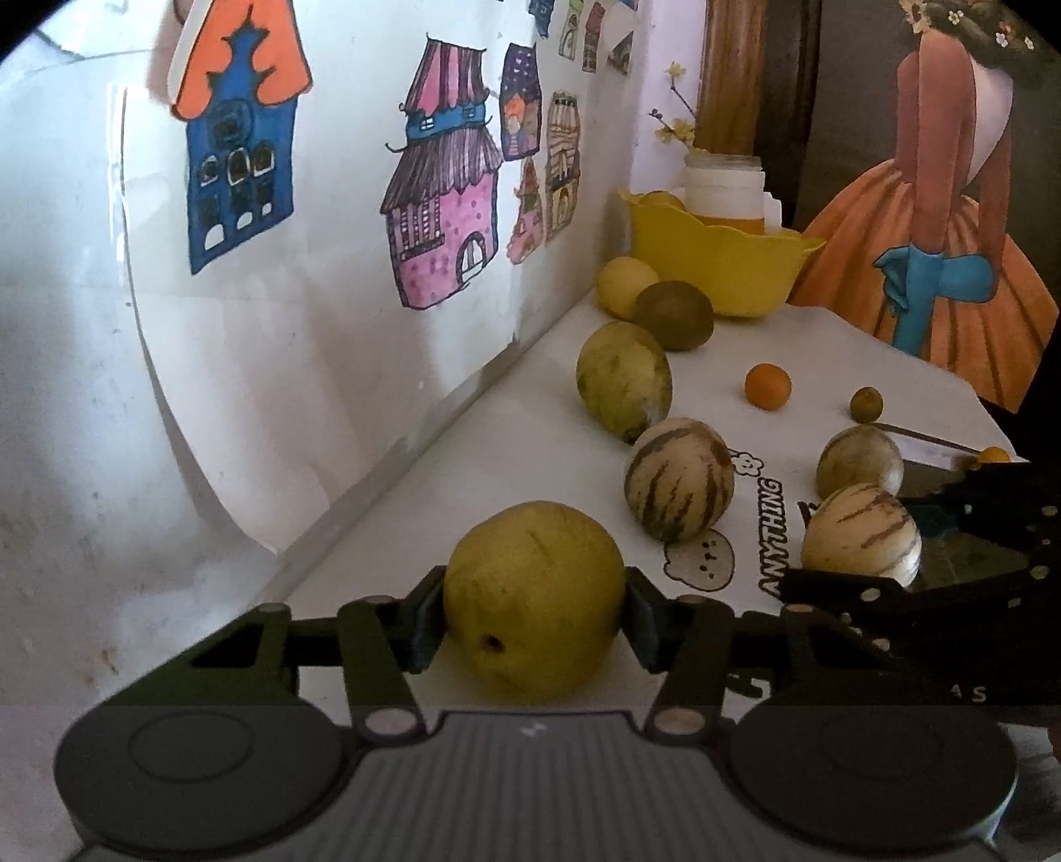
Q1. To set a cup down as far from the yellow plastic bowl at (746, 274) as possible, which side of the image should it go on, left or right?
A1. left

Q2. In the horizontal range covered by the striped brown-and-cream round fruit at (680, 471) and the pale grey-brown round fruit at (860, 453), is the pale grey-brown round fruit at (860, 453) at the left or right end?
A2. right

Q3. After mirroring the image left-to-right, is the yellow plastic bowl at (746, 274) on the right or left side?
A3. left

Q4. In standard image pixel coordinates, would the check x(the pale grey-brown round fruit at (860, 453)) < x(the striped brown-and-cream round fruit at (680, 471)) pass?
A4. no

